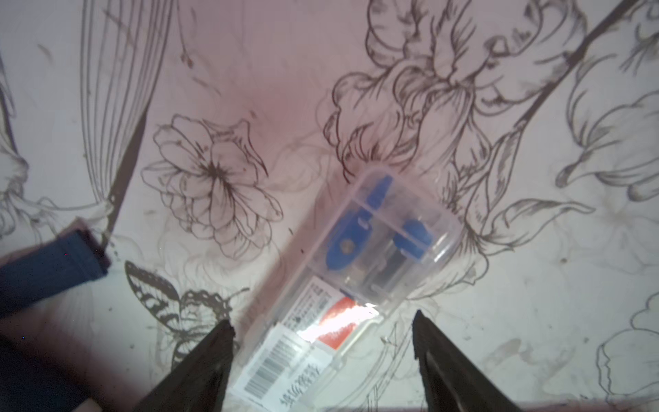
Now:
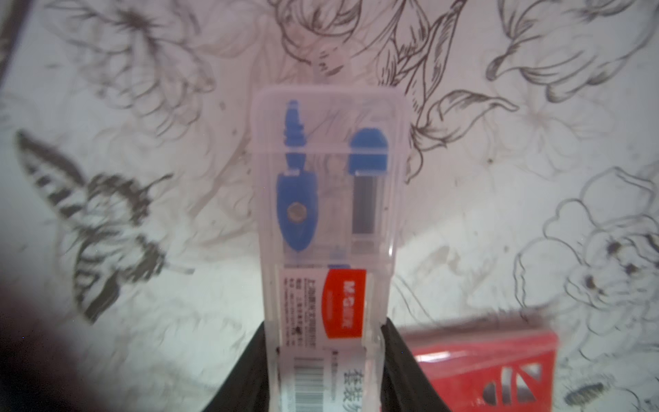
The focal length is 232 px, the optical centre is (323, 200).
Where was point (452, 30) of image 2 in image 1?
[515, 147]
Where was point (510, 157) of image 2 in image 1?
[587, 255]
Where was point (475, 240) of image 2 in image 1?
[550, 333]
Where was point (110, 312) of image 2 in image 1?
hidden
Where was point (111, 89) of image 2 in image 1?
[197, 225]
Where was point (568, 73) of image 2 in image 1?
[654, 172]
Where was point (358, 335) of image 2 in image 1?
moved
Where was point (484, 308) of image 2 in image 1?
[563, 395]
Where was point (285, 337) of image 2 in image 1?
moved
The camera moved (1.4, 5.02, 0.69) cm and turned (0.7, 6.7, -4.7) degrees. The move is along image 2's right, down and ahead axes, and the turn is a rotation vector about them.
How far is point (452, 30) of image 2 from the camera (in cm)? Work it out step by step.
Same point in image 1: (515, 147)
Lens distortion: small, but non-square pixels can throw off triangulation
Estimated depth ≈ 9.1 cm
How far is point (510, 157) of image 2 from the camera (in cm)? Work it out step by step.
Same point in image 1: (587, 255)
Lens distortion: small
With the camera's turn undone = (587, 255) rotated by (-0.7, -6.7, 4.7) degrees = (528, 270)
Disparity in y = 270 - 157 = 113 px
Pixels from centre = 270 - 200 = 70 px
Depth = (focal length · move down - pixels from centre · move ahead) / disparity = (232 · 5.02 - 70 · 0.69) / 113 = (1164.64 - 48.3) / 113 = 1116.34 / 113 = 9.9 cm
